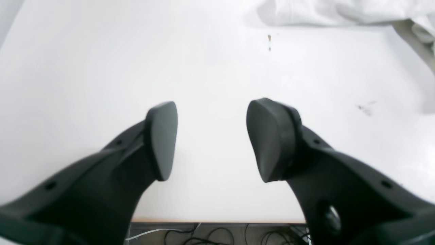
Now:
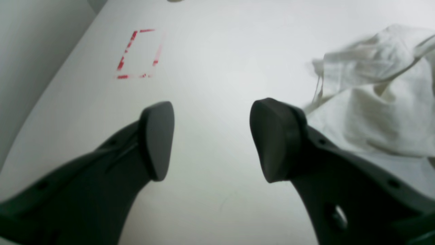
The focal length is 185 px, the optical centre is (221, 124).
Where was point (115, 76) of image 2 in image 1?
out of view
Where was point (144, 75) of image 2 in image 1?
out of view
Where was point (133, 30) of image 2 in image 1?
out of view
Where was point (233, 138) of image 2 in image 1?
[210, 25]
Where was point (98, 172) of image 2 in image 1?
on the gripper
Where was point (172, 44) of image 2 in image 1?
out of view
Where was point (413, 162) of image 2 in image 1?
[379, 30]
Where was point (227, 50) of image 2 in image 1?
out of view
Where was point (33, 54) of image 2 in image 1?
out of view
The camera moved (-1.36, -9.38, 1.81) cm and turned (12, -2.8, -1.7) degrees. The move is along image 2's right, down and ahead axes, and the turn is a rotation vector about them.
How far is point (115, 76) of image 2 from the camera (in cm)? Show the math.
In image 1: out of view, so can't triangulate
Estimated depth ≈ 36.4 cm
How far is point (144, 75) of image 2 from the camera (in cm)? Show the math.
In image 1: out of view, so can't triangulate
Estimated depth ≈ 34.8 cm
